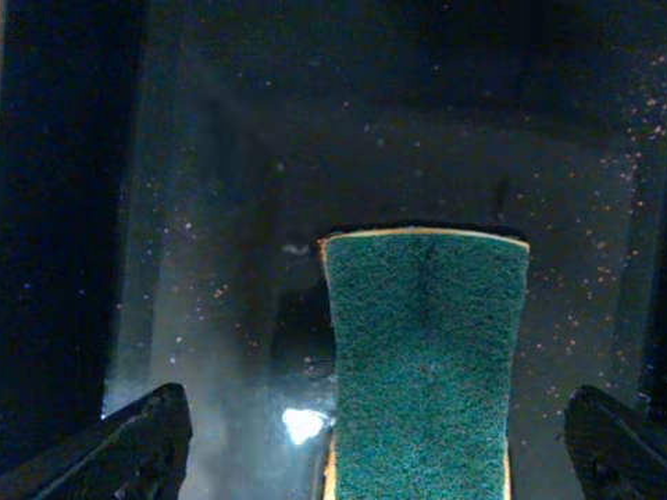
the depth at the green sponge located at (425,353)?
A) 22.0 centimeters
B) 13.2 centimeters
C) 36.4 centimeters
B
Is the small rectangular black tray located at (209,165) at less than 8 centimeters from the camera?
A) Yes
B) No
B
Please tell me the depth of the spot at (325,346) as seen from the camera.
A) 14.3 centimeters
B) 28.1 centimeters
A
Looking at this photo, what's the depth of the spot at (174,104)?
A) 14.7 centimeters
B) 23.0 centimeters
A
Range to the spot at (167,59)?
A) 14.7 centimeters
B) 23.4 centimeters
A
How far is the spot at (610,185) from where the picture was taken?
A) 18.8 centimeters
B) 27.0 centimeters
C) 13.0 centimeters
C
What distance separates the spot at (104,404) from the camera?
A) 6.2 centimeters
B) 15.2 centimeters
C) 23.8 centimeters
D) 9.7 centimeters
B
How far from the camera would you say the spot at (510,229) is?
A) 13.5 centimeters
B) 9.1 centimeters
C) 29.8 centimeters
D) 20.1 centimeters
A
